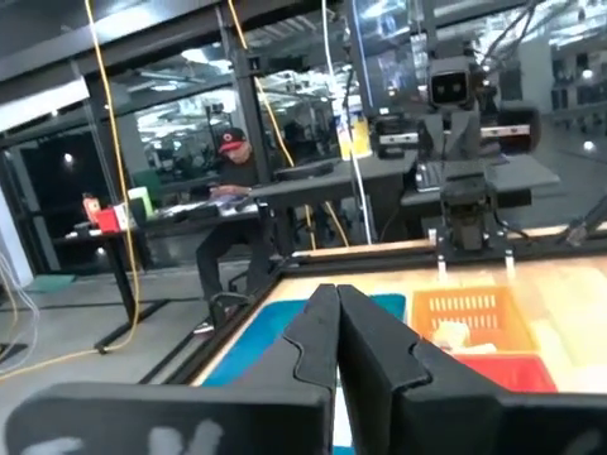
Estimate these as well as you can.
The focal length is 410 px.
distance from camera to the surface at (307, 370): 6 centimeters
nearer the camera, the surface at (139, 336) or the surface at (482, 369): The surface at (482, 369)
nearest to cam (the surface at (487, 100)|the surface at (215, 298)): The surface at (487, 100)
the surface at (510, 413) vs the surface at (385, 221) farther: The surface at (385, 221)
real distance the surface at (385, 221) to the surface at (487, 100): 60 centimeters
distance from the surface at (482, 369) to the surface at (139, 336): 265 centimeters
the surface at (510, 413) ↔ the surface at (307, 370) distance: 3 centimeters
